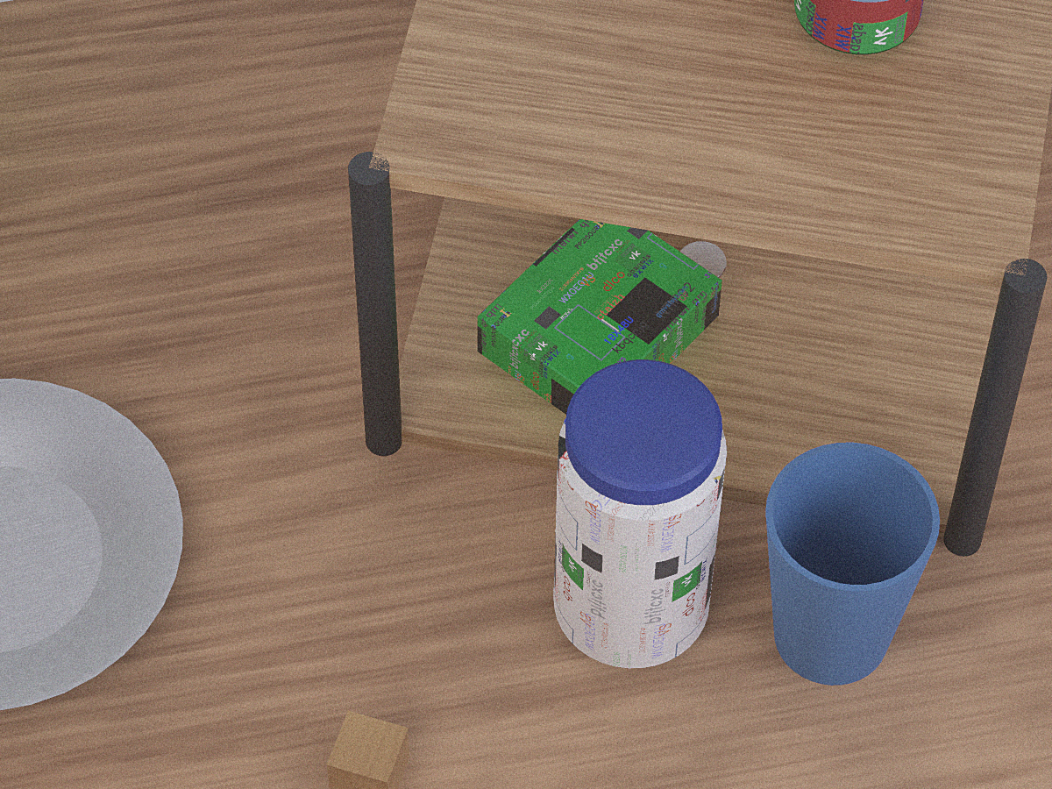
the jar, width
Use m.
=> 0.07
the cup, width
Use m.
=> 0.07
How far is the jar from me, looking through this camera? Use m.
=> 1.27
